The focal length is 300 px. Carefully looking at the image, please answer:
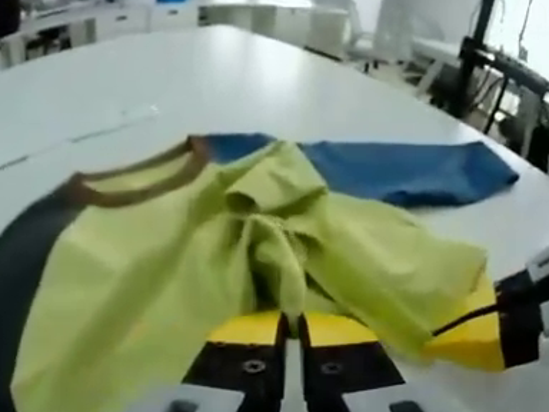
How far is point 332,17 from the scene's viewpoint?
291.1 centimetres

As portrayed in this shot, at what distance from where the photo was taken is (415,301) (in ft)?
0.504

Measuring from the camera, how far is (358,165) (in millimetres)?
298

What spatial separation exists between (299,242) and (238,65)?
45.6 centimetres

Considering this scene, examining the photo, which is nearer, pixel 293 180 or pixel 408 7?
pixel 293 180

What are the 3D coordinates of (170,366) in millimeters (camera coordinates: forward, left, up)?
(130, 52, -80)

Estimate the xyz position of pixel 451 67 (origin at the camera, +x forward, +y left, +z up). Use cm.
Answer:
(159.7, -115.3, 89.1)

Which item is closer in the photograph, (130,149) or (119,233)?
(119,233)

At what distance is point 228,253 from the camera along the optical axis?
16.8 cm

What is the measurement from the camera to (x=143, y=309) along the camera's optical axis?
5.85 inches

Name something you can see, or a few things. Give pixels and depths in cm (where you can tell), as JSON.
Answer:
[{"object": "white table", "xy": [6, 105]}, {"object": "pale strip", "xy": [46, 145], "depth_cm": 27.3}]

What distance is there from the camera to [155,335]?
0.455ft

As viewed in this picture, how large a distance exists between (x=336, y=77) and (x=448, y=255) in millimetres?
448

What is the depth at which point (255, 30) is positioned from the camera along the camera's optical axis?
8.716 ft

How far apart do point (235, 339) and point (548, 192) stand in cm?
47.1

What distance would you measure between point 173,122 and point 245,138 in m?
0.096

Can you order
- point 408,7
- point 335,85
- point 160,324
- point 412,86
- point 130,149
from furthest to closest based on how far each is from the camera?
point 408,7
point 412,86
point 335,85
point 130,149
point 160,324

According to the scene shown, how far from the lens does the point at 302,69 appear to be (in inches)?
21.46
